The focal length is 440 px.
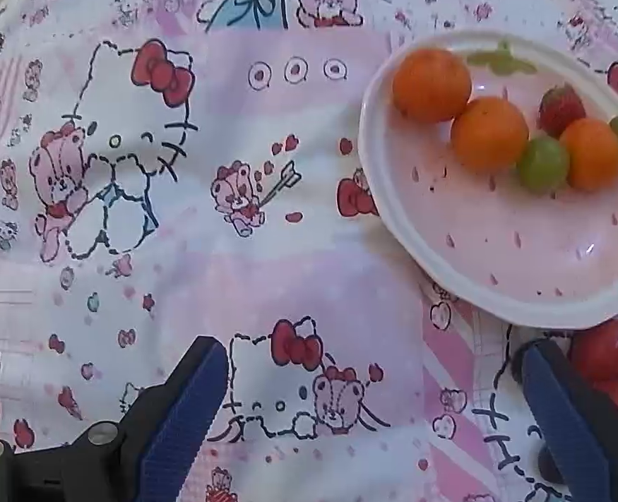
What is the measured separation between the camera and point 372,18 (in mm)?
249

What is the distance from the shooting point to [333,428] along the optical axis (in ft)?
0.59

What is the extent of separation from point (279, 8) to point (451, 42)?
0.11m

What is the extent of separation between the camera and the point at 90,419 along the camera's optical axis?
0.17m

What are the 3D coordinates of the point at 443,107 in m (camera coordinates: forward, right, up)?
(0.211, 0.069, 0.075)

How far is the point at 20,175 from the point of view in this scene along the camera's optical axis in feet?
0.70

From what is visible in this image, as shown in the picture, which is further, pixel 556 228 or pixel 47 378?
pixel 556 228

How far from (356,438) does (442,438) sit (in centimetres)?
4.0

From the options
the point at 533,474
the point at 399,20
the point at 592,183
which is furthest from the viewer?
the point at 399,20

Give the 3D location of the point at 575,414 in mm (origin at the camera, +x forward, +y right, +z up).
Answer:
(74, 55, -36)

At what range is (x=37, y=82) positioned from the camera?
22.4 cm

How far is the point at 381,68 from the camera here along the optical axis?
22.8 cm

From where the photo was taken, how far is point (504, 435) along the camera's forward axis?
176 millimetres

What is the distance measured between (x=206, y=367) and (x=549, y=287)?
18.1cm

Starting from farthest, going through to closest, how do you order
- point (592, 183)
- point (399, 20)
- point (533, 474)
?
point (399, 20), point (592, 183), point (533, 474)

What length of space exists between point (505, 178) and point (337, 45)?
5.08 inches

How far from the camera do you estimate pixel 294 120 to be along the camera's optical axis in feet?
0.77

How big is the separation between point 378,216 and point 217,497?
0.15m

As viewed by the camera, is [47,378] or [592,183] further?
[592,183]

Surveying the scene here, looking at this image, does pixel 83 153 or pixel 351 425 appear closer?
pixel 351 425

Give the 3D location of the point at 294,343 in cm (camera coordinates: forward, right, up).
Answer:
(18.5, -0.7, -4.0)

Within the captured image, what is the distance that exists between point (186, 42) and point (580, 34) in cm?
28.4

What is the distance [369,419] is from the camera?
18.3 cm
